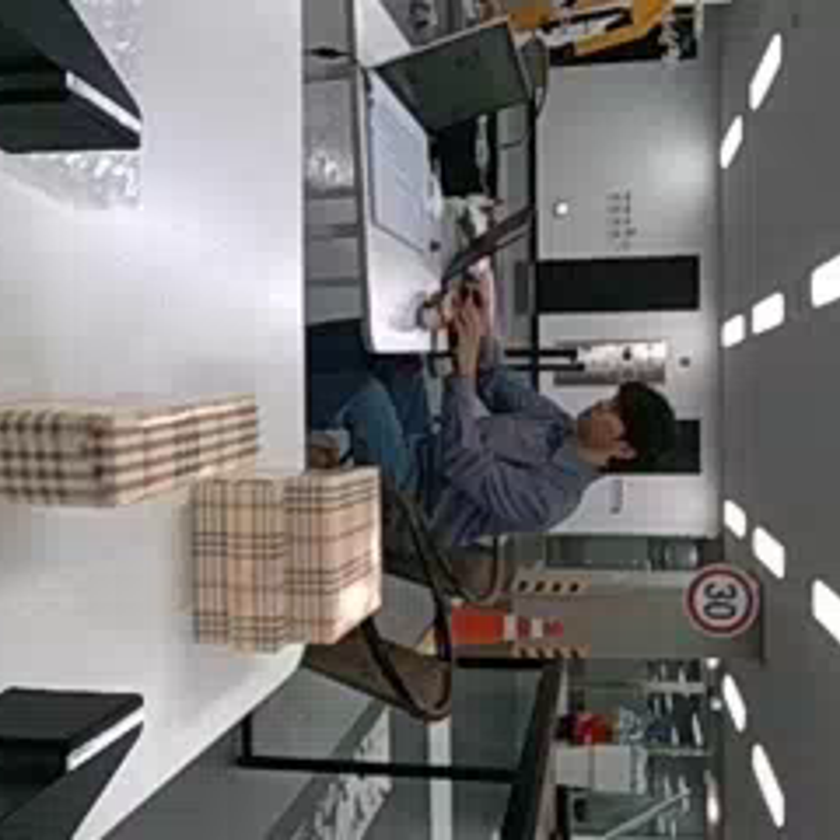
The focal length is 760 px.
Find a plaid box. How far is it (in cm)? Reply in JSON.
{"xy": [36, 453], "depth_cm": 24.3}
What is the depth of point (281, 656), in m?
0.61
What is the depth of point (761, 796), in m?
7.77
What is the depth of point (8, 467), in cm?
24.5
